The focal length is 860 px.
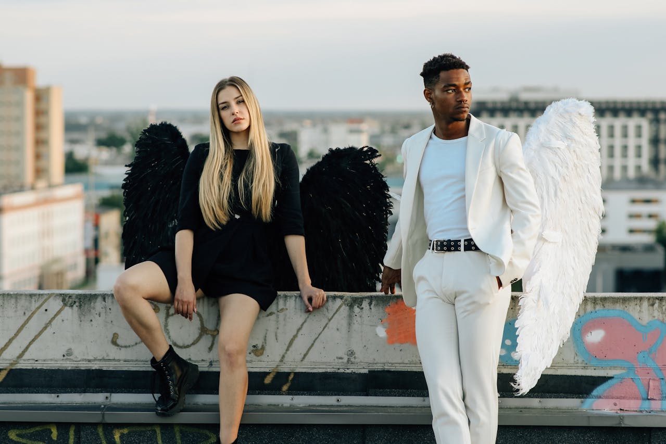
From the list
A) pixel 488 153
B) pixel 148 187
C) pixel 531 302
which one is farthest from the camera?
pixel 148 187

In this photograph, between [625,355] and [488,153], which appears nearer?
[488,153]

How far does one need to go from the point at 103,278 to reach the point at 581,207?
60.0 metres

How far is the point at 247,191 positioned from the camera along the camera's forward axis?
169 inches

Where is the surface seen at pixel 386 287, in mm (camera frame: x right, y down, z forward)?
(265, 322, 4234)

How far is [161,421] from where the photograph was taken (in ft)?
14.0

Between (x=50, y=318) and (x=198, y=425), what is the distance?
3.16 ft

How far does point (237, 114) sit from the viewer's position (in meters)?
4.25

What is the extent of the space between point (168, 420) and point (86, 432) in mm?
430

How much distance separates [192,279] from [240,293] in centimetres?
26

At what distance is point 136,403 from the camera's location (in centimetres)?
444

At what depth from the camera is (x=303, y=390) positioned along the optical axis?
4.47 m

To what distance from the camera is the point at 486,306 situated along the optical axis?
11.7ft

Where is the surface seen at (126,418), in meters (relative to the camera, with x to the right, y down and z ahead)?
(-1.03, 0.98, 4.28)

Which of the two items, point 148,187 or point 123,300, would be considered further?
point 148,187

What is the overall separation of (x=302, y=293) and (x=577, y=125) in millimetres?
1678

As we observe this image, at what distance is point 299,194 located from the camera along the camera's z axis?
15.0 ft

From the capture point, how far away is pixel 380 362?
14.6 ft

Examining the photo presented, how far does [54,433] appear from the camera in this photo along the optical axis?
433cm

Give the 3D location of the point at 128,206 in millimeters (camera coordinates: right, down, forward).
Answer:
(-1225, -94, 5137)

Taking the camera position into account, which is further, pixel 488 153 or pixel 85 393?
pixel 85 393

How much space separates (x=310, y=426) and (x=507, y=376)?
105 centimetres

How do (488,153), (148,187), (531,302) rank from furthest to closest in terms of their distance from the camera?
(148,187), (531,302), (488,153)
